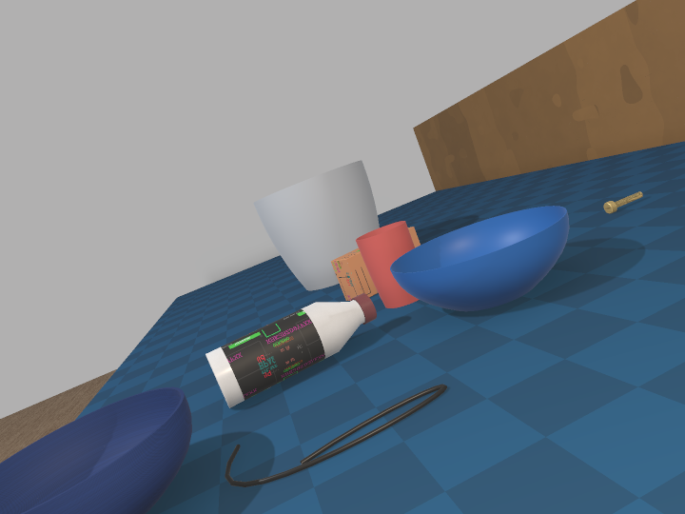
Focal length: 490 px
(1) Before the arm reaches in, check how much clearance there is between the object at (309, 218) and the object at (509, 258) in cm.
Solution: 28 cm
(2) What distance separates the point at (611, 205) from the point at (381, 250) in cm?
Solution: 30 cm
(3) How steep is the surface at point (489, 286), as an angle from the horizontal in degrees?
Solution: 55 degrees
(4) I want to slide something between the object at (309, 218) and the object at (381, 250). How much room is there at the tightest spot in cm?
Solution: 22 cm
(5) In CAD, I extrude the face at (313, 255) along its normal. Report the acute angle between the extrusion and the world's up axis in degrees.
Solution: 78 degrees
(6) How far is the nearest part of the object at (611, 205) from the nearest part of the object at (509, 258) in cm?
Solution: 16 cm
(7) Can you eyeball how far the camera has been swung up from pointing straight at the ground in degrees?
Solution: 83 degrees
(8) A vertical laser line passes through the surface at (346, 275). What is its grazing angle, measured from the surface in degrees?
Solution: 1 degree
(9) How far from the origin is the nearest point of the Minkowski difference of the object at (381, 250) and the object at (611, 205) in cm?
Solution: 25 cm
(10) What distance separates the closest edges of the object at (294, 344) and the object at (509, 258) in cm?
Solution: 3 cm
